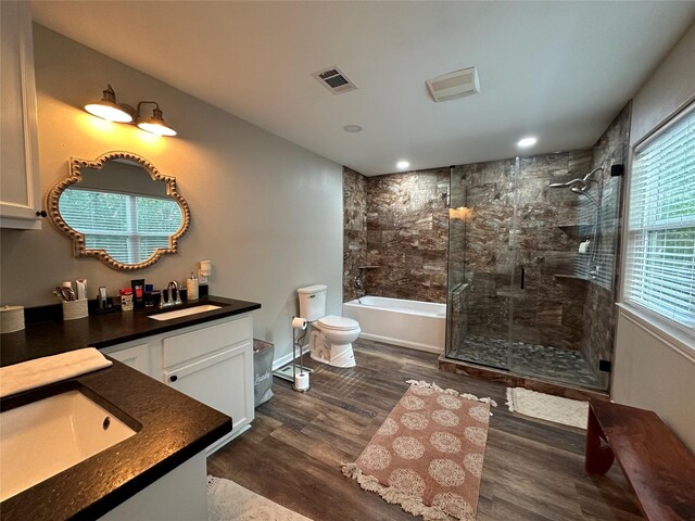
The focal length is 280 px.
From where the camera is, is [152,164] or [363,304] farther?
[363,304]

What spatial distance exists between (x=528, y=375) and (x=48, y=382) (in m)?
3.41

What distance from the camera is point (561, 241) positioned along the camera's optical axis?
3.57m

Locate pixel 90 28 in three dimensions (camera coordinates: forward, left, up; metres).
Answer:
(1.52, 1.37, 1.24)

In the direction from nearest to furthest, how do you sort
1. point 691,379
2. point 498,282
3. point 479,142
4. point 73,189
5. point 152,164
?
1. point 691,379
2. point 73,189
3. point 152,164
4. point 479,142
5. point 498,282

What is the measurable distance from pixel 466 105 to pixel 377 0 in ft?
4.14

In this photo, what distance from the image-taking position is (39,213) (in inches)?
52.4

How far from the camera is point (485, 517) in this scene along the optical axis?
1458mm

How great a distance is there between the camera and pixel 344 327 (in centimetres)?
307

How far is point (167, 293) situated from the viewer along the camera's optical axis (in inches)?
80.7

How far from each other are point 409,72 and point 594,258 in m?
2.77

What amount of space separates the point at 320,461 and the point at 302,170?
9.10ft

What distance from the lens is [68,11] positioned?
141 cm

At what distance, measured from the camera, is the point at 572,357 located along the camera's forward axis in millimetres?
3297

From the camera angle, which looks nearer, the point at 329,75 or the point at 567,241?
the point at 329,75

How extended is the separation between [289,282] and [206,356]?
1.52 meters

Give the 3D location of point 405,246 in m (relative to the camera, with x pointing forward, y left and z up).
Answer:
(4.54, -0.93, 0.22)

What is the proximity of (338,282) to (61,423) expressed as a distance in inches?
131

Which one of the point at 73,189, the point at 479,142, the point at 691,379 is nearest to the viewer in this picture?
the point at 691,379

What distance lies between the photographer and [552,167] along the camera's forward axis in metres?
3.58

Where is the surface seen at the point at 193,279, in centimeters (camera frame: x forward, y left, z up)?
(219, 118, -15)

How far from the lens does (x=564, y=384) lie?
2627 mm
